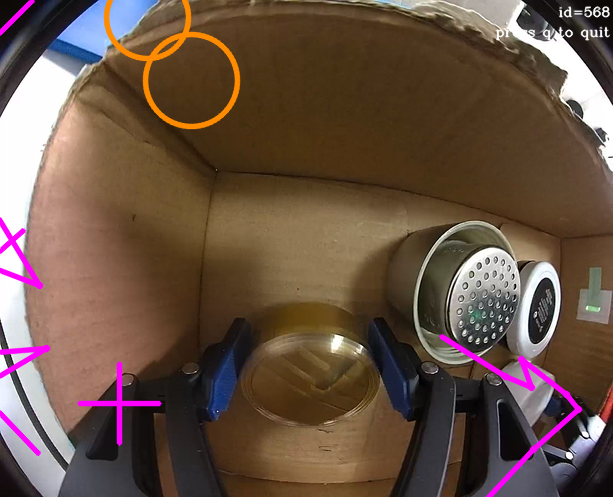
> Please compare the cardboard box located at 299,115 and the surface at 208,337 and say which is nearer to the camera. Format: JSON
{"estimate": "cardboard box located at 299,115"}
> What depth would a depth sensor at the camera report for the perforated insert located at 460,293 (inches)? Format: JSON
{"estimate_in": 3}
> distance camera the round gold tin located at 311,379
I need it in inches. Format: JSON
{"estimate_in": 4}
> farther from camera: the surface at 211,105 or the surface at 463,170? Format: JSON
{"estimate": "surface at 463,170"}
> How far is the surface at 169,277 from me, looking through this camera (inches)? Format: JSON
{"estimate_in": 4}
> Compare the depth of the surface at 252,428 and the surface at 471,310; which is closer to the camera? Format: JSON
{"estimate": "surface at 471,310"}
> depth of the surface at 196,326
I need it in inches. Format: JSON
{"estimate_in": 5}
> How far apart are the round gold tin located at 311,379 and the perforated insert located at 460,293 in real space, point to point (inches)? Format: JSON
{"estimate_in": 3}
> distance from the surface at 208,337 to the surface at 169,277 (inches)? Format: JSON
{"estimate_in": 2}
